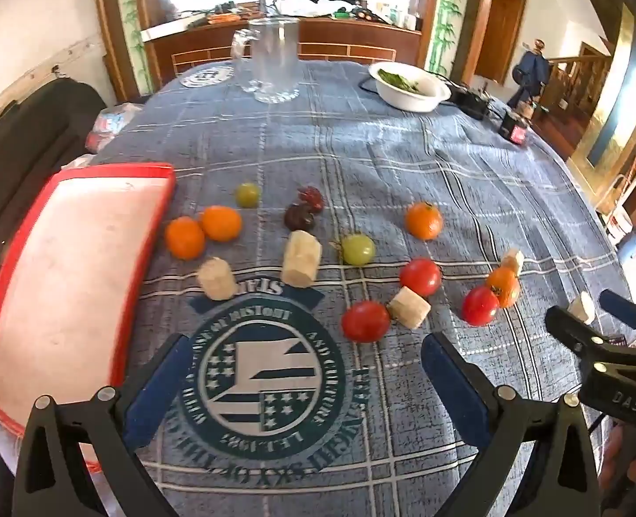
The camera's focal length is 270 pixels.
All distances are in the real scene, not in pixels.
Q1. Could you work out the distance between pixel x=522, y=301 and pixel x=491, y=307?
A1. 0.075 meters

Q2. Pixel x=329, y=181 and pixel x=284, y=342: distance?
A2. 0.174 meters

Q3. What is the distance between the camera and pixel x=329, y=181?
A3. 0.281 meters

